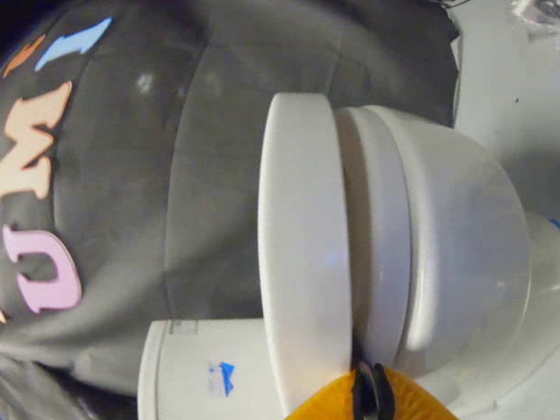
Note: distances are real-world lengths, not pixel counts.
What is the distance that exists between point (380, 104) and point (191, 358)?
0.733m

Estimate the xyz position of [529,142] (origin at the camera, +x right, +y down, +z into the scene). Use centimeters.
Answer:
(40.5, -16.2, 36.0)

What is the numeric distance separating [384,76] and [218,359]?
30.80 inches

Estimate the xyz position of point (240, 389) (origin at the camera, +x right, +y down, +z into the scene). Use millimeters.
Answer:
(-88, 312, 386)

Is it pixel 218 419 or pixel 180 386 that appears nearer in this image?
pixel 218 419

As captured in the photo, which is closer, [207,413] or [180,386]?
[207,413]

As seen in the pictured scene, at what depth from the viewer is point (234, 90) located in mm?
642

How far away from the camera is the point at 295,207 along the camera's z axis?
121 mm

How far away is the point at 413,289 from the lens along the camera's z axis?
4.54 inches

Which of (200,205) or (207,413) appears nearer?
(207,413)

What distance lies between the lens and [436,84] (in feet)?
2.079

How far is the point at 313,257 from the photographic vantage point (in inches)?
4.47

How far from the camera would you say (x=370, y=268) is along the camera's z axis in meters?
0.120

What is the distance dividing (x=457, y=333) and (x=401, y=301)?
0.039 metres

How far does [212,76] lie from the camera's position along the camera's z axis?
0.634m

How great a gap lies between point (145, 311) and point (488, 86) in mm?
1037

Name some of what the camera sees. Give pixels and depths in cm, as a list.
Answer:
- floor [529,112]: 36.0 cm
- seat [372,229]: 12.3 cm
- tank [202,390]: 38.2 cm
- bowl [467,238]: 11.5 cm
- toilet lid [303,238]: 11.6 cm

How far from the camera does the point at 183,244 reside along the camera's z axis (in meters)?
0.683
